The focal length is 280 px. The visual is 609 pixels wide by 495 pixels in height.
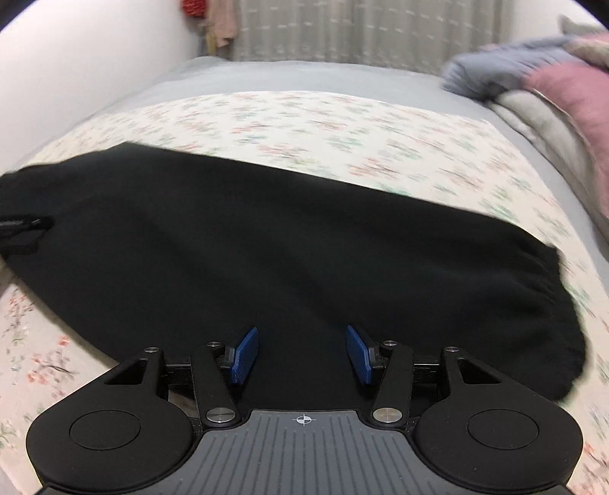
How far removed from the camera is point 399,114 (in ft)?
1.50

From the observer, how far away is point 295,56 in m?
1.83

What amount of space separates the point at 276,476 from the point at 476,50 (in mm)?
2511

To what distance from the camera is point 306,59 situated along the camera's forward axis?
1831mm

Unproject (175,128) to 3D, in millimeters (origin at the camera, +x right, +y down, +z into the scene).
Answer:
(-227, -234, 421)

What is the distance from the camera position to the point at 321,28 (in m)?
1.61

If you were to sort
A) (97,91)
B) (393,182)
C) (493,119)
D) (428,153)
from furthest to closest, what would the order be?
(97,91)
(493,119)
(428,153)
(393,182)

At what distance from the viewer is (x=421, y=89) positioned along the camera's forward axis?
691mm

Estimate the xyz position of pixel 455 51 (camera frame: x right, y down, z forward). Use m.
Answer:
(1.128, -1.605, 1.490)

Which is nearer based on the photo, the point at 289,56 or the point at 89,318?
the point at 89,318

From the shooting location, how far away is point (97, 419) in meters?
0.04

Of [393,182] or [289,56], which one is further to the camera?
[289,56]

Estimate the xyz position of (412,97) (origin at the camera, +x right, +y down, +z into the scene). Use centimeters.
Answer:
(26.5, -41.2, 58.6)

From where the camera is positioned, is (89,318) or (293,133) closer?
(89,318)

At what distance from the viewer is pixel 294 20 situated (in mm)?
1617

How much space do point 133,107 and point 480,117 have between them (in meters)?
0.94

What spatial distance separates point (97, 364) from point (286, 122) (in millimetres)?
394

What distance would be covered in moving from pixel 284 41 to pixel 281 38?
44 mm

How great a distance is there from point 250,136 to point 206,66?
1.20 metres

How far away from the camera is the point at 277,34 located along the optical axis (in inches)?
67.85

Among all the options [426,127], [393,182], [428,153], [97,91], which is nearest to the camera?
[393,182]

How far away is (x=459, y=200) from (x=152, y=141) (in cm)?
45.2

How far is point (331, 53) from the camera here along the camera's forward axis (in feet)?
5.67
